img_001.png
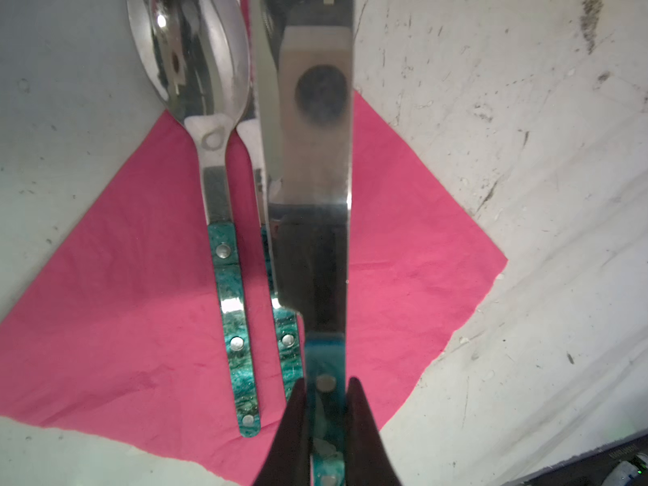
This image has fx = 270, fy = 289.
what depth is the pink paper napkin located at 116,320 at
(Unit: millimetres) 130 mm
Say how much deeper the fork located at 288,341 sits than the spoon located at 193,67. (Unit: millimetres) 41 mm
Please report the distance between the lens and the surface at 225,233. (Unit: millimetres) 126 mm
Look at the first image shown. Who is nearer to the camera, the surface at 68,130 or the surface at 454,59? The surface at 68,130
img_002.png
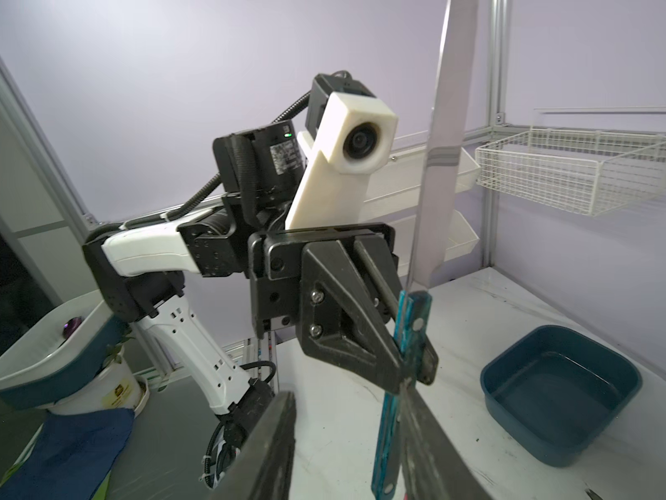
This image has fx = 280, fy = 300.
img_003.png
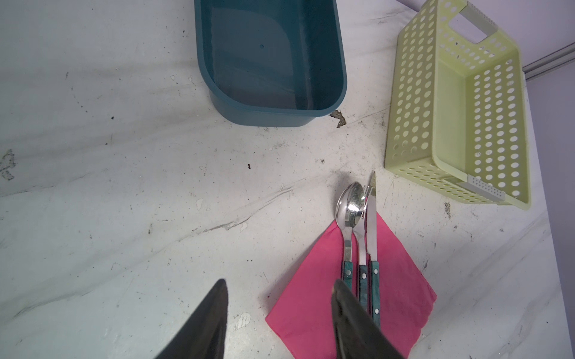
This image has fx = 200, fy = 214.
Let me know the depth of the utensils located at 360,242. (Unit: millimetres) 277 mm
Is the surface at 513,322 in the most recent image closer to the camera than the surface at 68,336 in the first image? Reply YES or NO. NO
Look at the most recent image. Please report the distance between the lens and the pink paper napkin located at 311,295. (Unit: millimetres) 243 mm
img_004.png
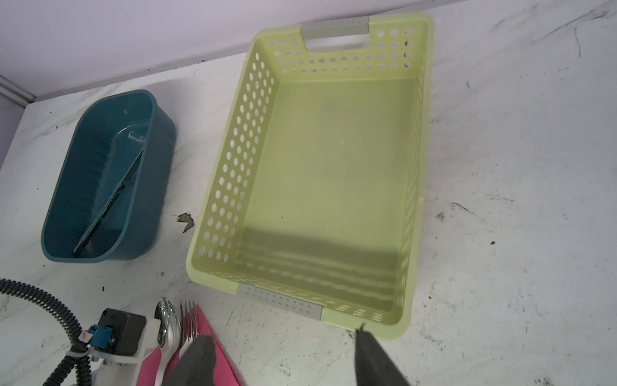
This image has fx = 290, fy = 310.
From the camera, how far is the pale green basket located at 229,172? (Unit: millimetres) 334 mm
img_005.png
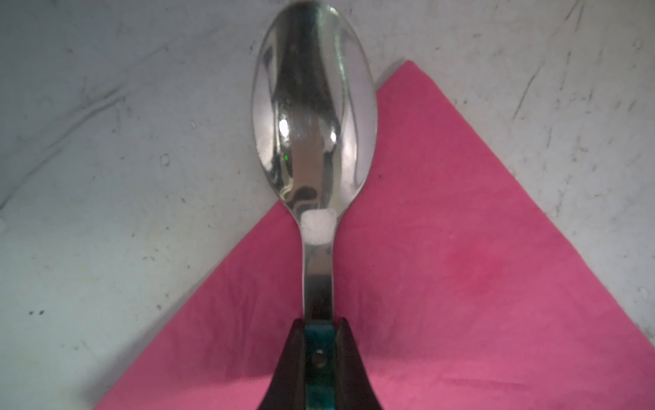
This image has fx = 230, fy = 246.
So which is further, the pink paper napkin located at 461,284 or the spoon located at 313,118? The pink paper napkin
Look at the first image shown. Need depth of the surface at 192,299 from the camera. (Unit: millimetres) 138 mm
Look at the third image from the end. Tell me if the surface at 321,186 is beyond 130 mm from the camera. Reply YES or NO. YES
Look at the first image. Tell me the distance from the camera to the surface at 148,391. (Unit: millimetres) 142 mm
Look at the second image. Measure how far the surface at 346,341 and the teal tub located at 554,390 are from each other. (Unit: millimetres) 590 mm
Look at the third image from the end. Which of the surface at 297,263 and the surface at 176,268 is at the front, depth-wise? The surface at 176,268
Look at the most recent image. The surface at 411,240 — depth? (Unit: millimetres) 93 mm
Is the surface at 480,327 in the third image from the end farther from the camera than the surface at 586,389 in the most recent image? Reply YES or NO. YES
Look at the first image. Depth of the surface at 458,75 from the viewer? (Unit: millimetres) 145 mm
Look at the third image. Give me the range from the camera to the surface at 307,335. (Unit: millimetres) 235 mm
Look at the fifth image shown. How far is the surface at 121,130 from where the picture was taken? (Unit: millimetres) 90 mm
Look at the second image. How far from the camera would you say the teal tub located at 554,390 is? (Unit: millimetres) 525 mm
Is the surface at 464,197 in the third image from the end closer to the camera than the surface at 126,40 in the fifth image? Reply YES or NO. NO
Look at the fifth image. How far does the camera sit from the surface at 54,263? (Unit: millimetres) 97 mm
